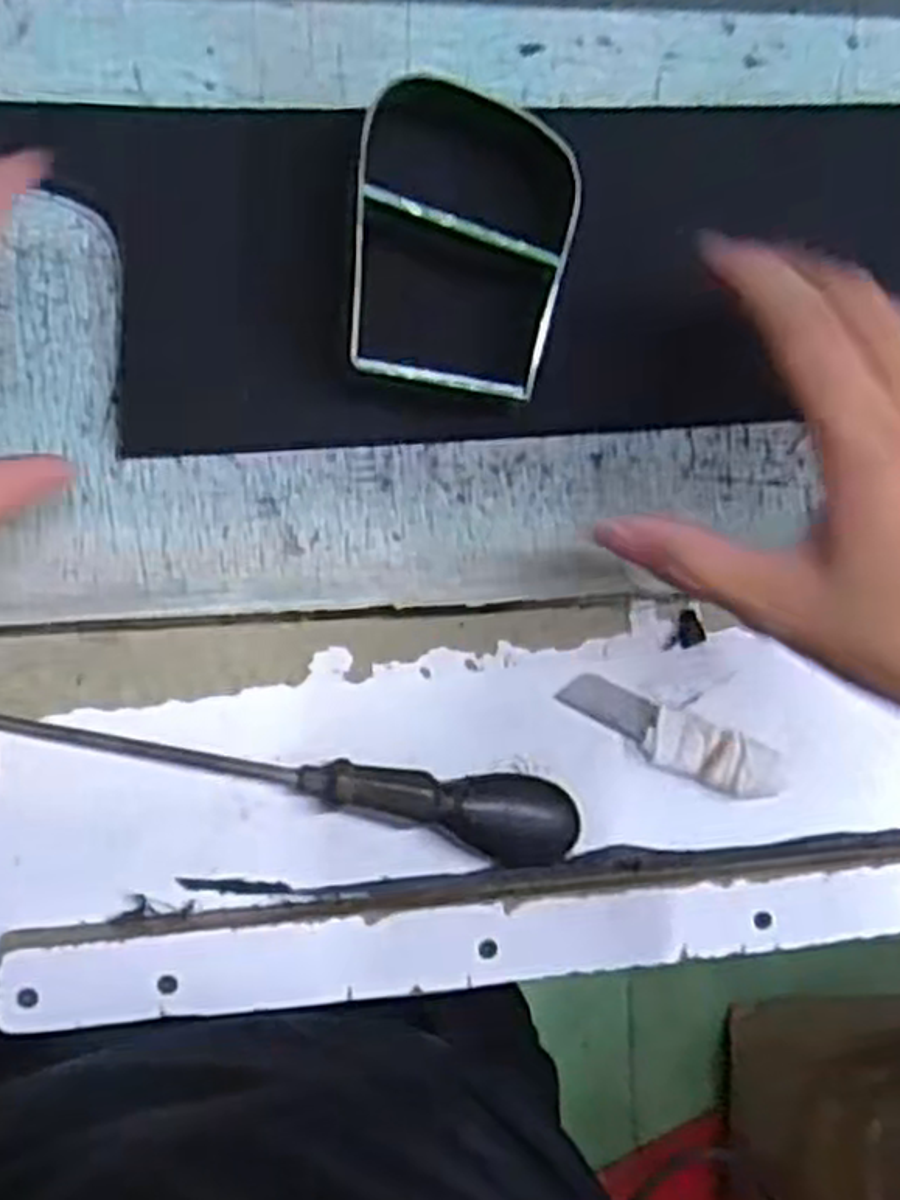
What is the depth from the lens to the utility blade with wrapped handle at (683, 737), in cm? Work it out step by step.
Edges: (557, 691), (783, 785)
Actual size parallel to the image plane ~ 10.7 cm
Apparent size = sqrt((783 - 557)**2 + (785 - 691)**2) = 245 px
Focal length ~ 1070 px
Depth = focal length * actual size / apparent size = 1070 * 10.7 / 245 = 46.7 cm
